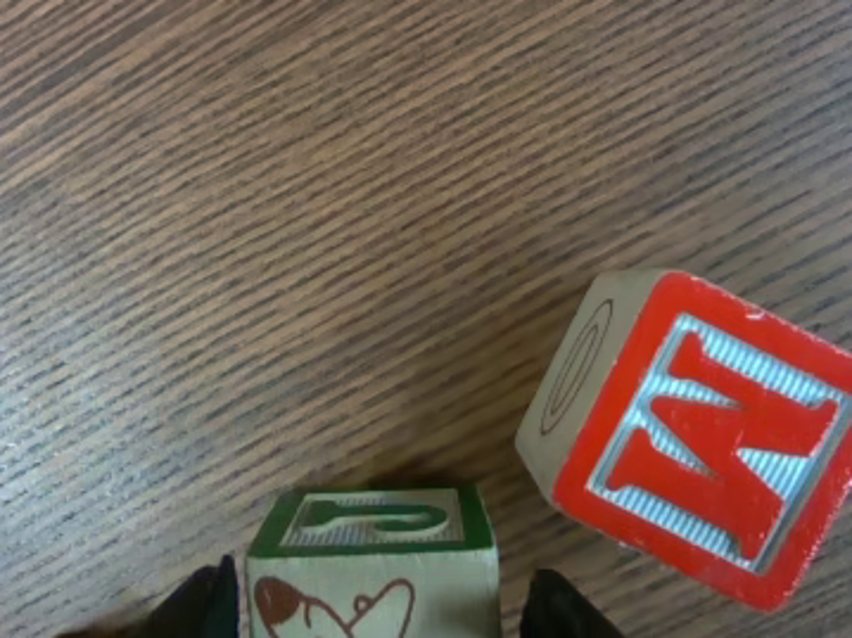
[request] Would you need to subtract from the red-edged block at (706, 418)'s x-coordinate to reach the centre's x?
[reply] Yes
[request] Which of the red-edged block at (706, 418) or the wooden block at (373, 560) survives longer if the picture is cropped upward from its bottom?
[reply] The red-edged block
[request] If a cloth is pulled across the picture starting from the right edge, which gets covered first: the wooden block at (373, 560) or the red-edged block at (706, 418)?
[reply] The red-edged block
